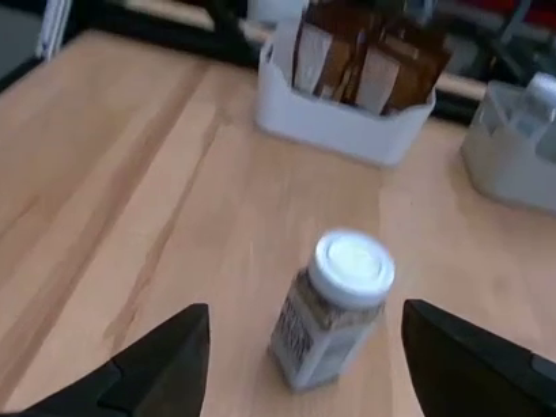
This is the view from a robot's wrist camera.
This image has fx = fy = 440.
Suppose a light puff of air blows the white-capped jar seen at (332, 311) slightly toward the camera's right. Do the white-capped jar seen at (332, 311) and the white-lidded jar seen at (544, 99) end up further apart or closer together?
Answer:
closer together
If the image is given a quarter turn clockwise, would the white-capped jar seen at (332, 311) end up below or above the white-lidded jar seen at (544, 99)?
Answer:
above
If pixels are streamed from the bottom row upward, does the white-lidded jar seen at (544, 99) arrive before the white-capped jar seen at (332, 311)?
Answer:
no
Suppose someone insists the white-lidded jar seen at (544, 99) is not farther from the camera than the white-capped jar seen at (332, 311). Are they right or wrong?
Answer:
wrong
